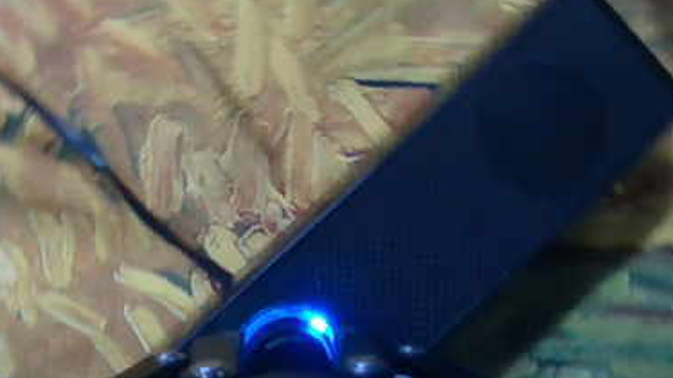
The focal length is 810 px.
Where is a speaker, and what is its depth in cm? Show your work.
Location: (558, 112)
Endpoints: (387, 154), (506, 279)
Size in pixels = √((506 - 387)² + (279 - 154)²) = 173 px
Physical size ≈ 5.6 cm
Distance from the camera = focal length × physical size / size in pixels = 810 × 5.6 / 173 = 26.2 cm
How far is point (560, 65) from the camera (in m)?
0.27
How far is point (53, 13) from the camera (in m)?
0.32
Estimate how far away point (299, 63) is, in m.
0.32
